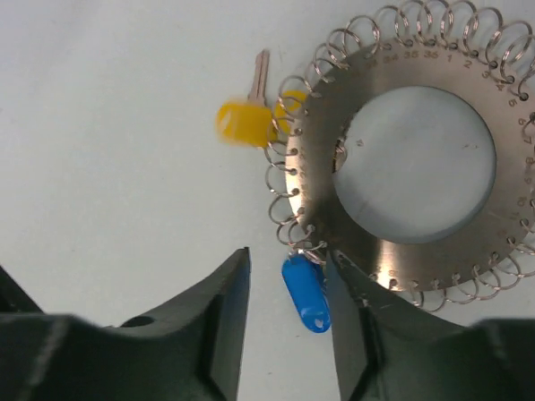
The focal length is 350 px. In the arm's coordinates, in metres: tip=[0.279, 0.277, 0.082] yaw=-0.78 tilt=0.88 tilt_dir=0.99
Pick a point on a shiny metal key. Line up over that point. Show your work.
Shiny metal key: at (262, 63)
Going straight down, the gripper lands at: (314, 240)
Error right in the image ≈ -0.031 m
Error up in the image ≈ 0.108 m
Image right, in the arm's axes = (cos(yaw), sin(yaw)) = (cos(-0.78), sin(-0.78)) = (0.711, -0.703)
Image up, in the arm's axes = (-sin(yaw), cos(yaw)) = (0.703, 0.711)
Move = error right * image right + error up * image up = -0.031 * (0.711, -0.703) + 0.108 * (0.703, 0.711) = (0.054, 0.099) m
Target = tip + move = (0.279, 0.277) + (0.054, 0.099) = (0.333, 0.376) m
Distance to move = sqrt(0.054^2 + 0.099^2) = 0.113 m
Already lined up (within 0.02 m)? 0.113 >= 0.02, so no
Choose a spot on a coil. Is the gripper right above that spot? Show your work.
Coil: at (513, 58)
Going straight down, the gripper lands at: (314, 240)
Error right in the image ≈ 0.107 m
Error up in the image ≈ 0.098 m
Image right, in the arm's axes = (cos(yaw), sin(yaw)) = (cos(-0.78), sin(-0.78)) = (0.711, -0.703)
Image up, in the arm's axes = (-sin(yaw), cos(yaw)) = (0.703, 0.711)
Move = error right * image right + error up * image up = 0.107 * (0.711, -0.703) + 0.098 * (0.703, 0.711) = (0.145, -0.006) m
Target = tip + move = (0.279, 0.277) + (0.145, -0.006) = (0.424, 0.271) m
Distance to move = sqrt(0.145^2 + (-0.006)^2) = 0.145 m
Lined up (within 0.02 m)? 0.145 >= 0.02, so no
